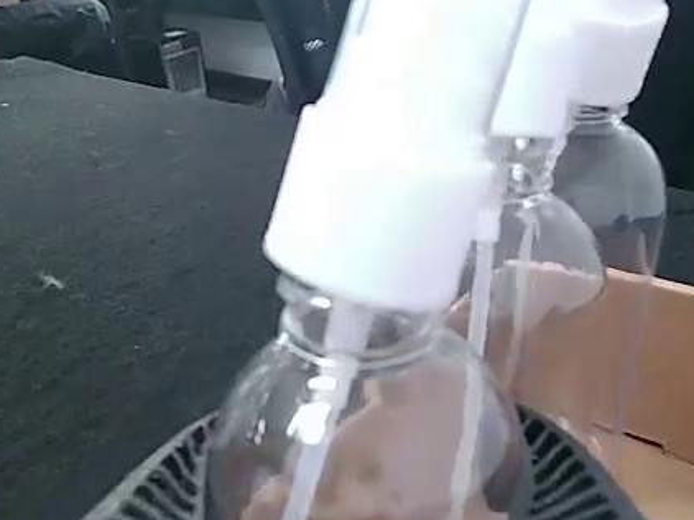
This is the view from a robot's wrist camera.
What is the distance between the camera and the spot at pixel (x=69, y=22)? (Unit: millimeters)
1869
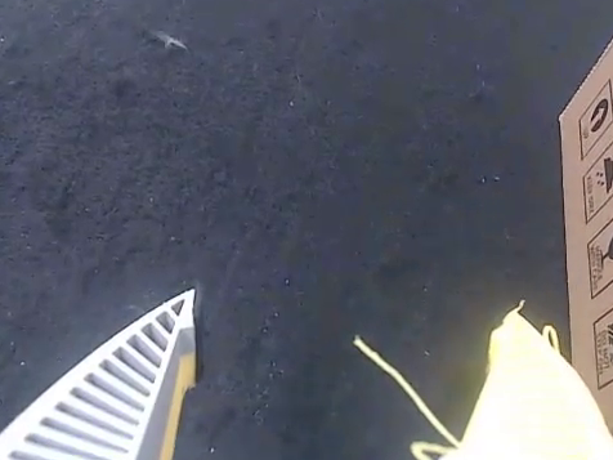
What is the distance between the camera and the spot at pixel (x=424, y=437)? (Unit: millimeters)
185
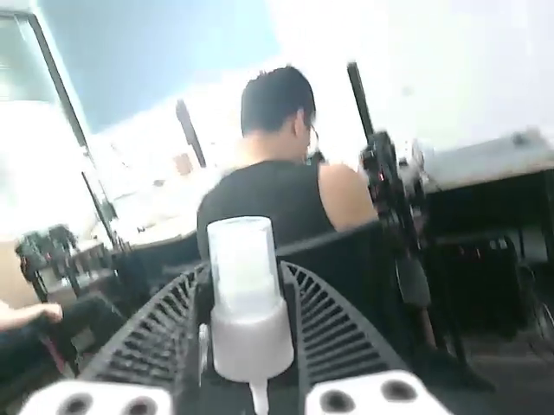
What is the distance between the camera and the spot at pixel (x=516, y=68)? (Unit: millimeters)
1440
